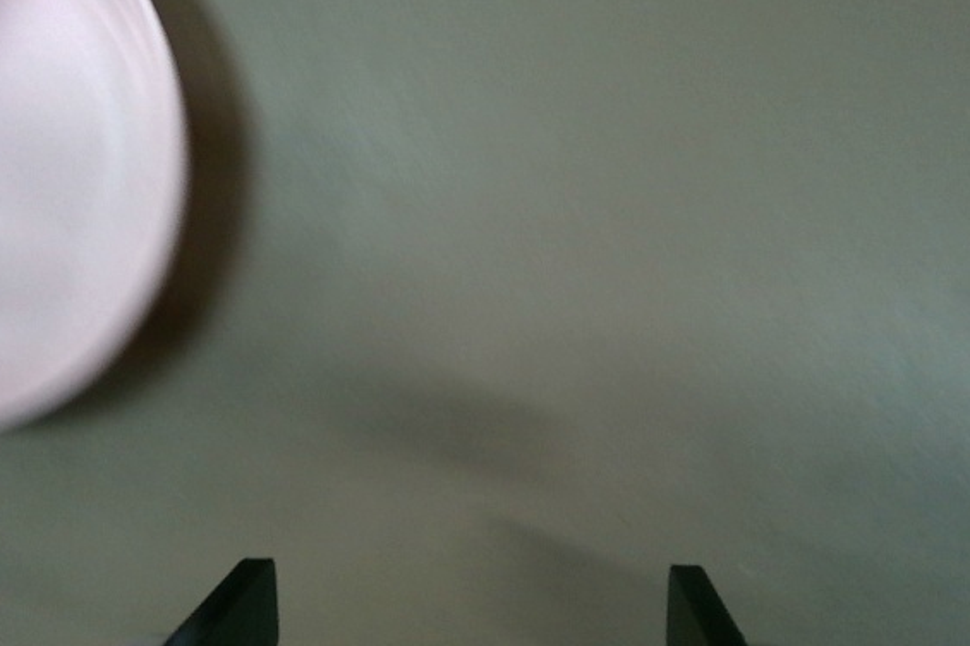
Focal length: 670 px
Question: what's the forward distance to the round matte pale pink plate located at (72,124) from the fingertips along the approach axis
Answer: ~8 cm

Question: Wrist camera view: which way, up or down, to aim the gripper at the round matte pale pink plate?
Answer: up

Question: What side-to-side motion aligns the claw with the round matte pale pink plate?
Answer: left by 15 cm

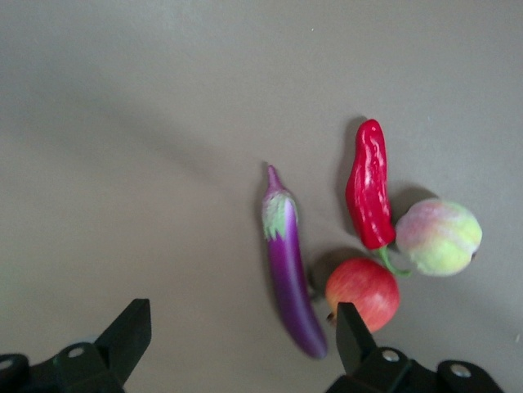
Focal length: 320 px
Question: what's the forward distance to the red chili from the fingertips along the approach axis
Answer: ~16 cm

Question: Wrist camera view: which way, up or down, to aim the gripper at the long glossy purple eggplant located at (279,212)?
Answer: up

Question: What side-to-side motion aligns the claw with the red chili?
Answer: right by 11 cm

